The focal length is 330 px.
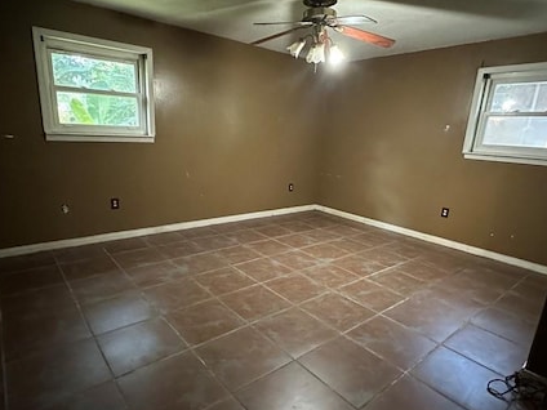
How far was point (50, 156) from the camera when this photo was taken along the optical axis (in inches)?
121

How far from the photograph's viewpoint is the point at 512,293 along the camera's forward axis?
2.89 meters

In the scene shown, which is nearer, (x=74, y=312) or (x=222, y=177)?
(x=74, y=312)

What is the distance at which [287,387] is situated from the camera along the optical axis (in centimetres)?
163

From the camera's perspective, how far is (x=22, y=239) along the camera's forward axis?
3.01 m

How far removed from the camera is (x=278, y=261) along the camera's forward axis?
3.30m

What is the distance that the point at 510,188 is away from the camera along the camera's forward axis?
3609 millimetres

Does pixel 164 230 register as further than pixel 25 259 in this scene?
Yes

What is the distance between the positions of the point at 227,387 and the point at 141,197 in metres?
2.69

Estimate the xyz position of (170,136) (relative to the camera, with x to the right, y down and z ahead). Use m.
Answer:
(-1.22, -0.80, 3.81)

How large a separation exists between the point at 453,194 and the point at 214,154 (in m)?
2.99

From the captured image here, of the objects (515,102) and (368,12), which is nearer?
(368,12)

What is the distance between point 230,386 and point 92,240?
8.49ft

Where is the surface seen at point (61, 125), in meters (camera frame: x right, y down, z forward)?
(-2.07, -0.76, 3.10)

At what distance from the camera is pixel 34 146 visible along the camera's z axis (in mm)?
2962

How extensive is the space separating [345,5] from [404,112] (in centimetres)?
191

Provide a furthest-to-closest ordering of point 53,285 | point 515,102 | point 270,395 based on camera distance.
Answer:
point 515,102
point 53,285
point 270,395

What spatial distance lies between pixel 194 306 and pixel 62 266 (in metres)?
1.44

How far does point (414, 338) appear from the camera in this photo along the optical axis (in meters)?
2.12

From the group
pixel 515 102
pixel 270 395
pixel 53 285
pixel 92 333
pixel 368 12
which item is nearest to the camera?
pixel 270 395

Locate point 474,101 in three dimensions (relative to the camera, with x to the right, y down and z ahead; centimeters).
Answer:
(222, -115, 379)

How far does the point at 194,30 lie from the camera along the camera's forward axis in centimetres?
374

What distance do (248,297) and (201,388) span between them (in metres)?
0.97
